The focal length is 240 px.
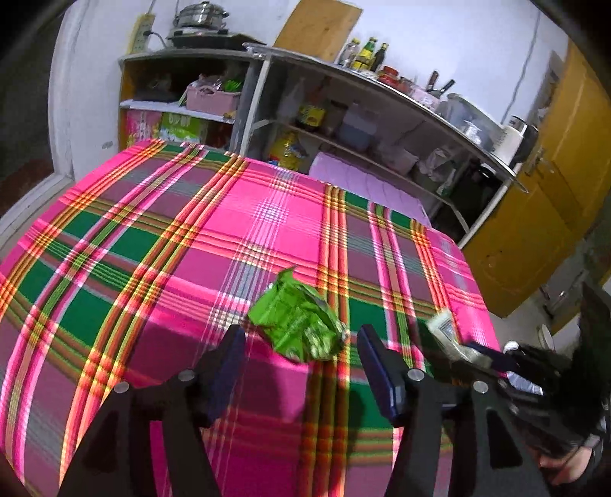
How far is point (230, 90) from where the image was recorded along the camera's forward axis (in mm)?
632

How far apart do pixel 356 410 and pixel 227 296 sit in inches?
4.73

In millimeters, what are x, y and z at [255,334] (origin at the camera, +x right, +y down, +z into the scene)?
(-31, 44, 150)

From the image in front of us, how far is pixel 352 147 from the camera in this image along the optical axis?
977 mm

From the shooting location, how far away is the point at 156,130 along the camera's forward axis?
79.9 cm

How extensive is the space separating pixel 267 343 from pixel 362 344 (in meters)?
0.07

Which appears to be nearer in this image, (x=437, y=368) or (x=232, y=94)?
(x=437, y=368)

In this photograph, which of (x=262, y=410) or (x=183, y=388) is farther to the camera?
(x=262, y=410)

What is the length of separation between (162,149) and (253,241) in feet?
0.78

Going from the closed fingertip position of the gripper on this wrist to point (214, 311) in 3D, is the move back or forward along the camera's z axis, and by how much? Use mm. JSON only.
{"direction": "forward", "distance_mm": 20}

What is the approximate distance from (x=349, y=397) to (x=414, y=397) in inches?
3.35

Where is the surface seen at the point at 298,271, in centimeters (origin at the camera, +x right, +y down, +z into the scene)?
(-0.4, 0.3, 20.0)

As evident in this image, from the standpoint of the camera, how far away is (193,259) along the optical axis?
172 mm

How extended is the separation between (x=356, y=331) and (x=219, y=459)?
5.32 inches

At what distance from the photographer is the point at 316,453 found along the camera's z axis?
0.350 feet

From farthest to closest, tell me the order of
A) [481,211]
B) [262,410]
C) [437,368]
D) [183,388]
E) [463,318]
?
1. [481,211]
2. [463,318]
3. [437,368]
4. [262,410]
5. [183,388]

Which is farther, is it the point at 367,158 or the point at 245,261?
the point at 367,158

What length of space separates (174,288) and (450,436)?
25.0cm

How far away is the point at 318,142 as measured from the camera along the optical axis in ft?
3.38

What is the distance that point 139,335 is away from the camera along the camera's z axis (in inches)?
4.65

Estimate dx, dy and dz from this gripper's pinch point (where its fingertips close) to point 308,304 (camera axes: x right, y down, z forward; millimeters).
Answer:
(4, -12, 14)

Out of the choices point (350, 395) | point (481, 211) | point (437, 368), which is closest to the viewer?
point (350, 395)

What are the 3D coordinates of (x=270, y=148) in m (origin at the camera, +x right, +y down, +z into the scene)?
(-0.166, -0.615, 1.104)

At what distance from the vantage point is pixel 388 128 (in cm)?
98.9

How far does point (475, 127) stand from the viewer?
559mm

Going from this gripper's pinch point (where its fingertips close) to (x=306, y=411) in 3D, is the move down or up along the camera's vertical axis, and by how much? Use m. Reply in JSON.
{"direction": "down", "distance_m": 0.053}

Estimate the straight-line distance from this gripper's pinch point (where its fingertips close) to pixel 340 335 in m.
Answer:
0.03
